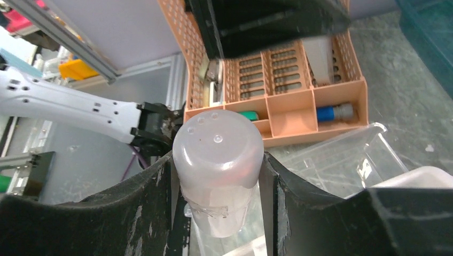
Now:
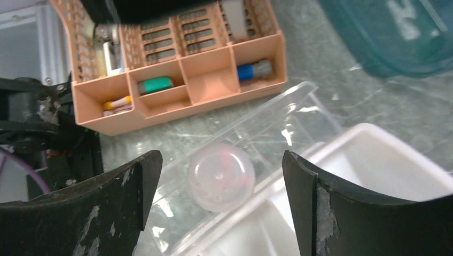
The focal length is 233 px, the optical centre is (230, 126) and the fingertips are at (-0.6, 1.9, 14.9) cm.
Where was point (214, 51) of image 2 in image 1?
[297, 92]
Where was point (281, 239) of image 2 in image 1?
out of view
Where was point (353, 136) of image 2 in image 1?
[414, 176]
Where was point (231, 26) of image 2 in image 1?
[313, 73]
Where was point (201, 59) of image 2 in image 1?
[284, 99]
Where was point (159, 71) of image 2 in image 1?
[249, 106]
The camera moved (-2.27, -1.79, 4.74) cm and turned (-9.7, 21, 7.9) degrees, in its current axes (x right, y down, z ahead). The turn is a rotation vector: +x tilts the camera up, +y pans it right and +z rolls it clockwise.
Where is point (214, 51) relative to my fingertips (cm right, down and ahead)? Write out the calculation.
Same point in image 1: (297, 92)
Lens distortion: small
Without the rotation = (297, 92) rotated by (9.7, -21, -7.9) degrees = (203, 49)
Shift in x = 203 - 214 = -11 px
Pixels from centre = 203 - 230 = -27 px
Depth = (focal length * move right - pixels from centre * move ahead) / shift = (233 * (-2.27) - (-27) * 4.74) / (-11) = (-528.91 - (-127.98)) / (-11) = -400.93 / (-11) = 36.4 cm
Right of the camera: about -2.6 cm
Down from the camera: about -11.9 cm
From the fingertips = (right, down, depth) - fingertips = (-2.6, -11.9, 36.4) - (-0.6, 1.9, 14.9) = (-2.0, -13.8, 21.5) cm
Would closing now pinch that exact spot? no
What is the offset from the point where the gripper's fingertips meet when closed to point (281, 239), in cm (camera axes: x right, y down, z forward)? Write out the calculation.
Same point in image 1: out of view, so can't triangulate
Depth by eye: about 17.8 cm
Right of the camera = (x - centre x) * depth / focal length = (281 - 230) * 17.8 / 233 = 3.9 cm
Down from the camera = (y - centre y) * depth / focal length = (239 - 126) * 17.8 / 233 = 8.6 cm
From the fingertips = (right, down, depth) - fingertips = (3.9, 8.6, 17.8) - (-0.6, 1.9, 14.9) = (4.5, 6.7, 2.9) cm
Would closing now pinch that exact spot? no
